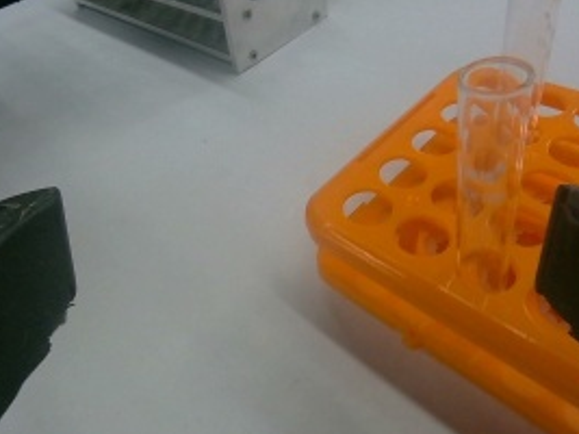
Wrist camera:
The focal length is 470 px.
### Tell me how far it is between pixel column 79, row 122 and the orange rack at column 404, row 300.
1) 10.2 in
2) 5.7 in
1) 10.2 in

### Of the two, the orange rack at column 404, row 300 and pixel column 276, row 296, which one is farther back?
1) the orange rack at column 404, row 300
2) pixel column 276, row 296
2) pixel column 276, row 296

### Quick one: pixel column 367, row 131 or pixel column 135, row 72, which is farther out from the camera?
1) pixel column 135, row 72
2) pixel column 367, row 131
1) pixel column 135, row 72

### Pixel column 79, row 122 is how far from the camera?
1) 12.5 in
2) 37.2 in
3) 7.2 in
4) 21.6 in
1) 12.5 in

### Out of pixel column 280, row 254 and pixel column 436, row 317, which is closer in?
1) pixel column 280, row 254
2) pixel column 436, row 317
2) pixel column 436, row 317

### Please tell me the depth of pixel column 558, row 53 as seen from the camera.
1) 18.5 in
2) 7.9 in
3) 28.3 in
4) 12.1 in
4) 12.1 in

